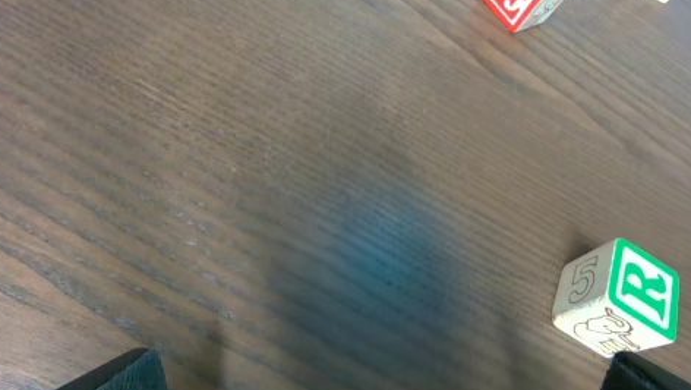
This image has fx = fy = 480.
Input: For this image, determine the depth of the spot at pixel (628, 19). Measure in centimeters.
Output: 30.6cm.
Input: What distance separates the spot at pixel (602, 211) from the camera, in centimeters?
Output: 21.4cm.
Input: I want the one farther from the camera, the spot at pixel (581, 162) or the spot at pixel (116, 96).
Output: The spot at pixel (581, 162).
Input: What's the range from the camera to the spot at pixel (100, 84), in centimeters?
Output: 16.9cm.
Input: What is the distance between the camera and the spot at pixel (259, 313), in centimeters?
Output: 14.8cm.
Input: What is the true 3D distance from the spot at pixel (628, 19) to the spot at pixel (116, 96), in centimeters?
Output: 31.2cm.
